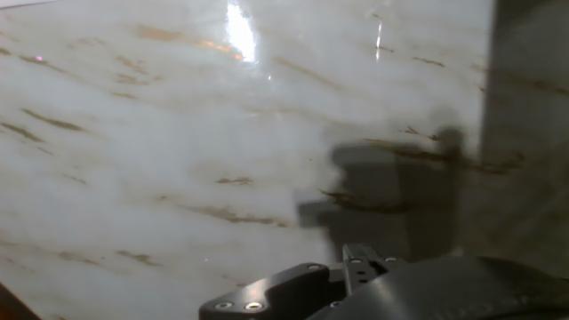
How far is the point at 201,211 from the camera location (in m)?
0.479

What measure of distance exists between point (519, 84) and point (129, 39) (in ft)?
1.454

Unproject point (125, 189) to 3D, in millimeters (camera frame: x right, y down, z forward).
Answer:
(-192, 33, 472)

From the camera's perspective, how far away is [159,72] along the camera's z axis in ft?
1.475

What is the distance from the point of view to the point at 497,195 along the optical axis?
49.0cm

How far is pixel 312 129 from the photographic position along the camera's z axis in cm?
46.6

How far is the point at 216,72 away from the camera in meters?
0.451

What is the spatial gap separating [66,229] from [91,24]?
238 mm

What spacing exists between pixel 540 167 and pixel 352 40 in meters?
0.274

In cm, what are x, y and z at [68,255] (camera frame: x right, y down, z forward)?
(-26.6, 11.3, 48.4)

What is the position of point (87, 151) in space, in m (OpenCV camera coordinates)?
(-0.232, -0.011, 0.462)

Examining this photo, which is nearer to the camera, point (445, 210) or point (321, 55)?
point (321, 55)

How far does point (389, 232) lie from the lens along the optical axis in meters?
0.493

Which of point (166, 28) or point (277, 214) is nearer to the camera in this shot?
point (166, 28)

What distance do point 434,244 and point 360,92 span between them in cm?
20.9

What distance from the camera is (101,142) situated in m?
0.461

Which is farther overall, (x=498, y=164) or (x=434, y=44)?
(x=498, y=164)

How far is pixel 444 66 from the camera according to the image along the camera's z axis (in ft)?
1.504

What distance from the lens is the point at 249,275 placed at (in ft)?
1.627

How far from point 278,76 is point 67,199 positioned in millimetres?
285

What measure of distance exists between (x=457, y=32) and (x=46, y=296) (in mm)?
577
